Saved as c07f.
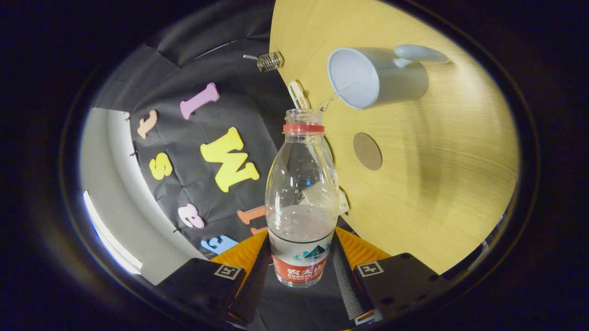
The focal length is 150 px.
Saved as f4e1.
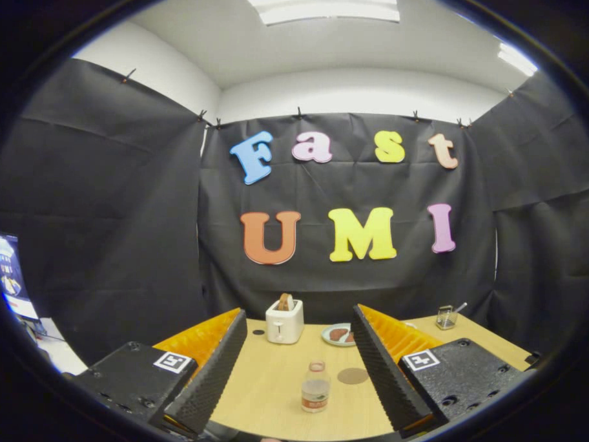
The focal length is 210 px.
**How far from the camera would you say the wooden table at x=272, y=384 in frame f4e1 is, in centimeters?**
43.0

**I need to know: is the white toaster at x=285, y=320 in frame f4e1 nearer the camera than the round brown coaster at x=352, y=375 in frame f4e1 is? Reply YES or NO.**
NO

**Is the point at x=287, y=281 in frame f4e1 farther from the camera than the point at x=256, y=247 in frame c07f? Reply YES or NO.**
YES

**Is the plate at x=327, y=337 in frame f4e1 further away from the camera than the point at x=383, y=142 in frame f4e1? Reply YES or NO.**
NO

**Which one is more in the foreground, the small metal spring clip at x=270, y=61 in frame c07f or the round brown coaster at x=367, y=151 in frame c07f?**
round brown coaster

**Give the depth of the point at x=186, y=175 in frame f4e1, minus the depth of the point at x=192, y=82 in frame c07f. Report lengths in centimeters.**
46.5

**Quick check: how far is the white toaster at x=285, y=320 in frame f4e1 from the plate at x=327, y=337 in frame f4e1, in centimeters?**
19.9

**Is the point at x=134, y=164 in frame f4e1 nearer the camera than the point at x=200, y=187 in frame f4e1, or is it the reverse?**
point at x=134, y=164 in frame f4e1

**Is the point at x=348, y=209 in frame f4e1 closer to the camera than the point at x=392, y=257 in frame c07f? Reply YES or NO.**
NO

